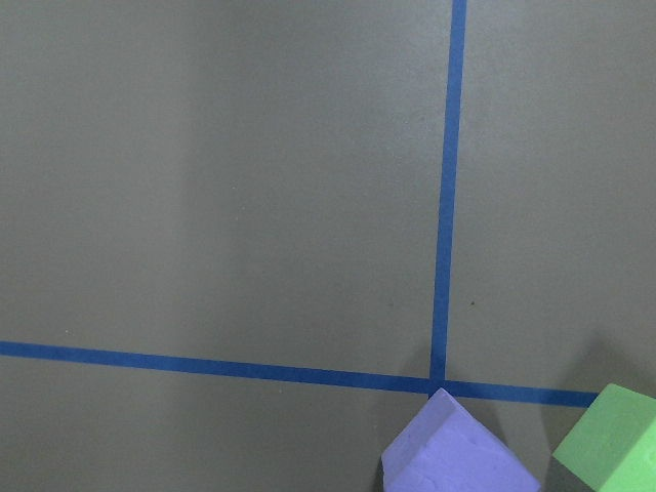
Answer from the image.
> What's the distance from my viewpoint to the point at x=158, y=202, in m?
0.340 meters
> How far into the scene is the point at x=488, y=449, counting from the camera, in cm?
25.3 centimeters
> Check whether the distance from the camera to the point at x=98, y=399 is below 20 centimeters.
no
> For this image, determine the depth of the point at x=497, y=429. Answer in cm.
30.9 centimeters
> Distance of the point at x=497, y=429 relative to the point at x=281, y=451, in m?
0.144 meters
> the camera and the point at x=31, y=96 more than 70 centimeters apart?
no
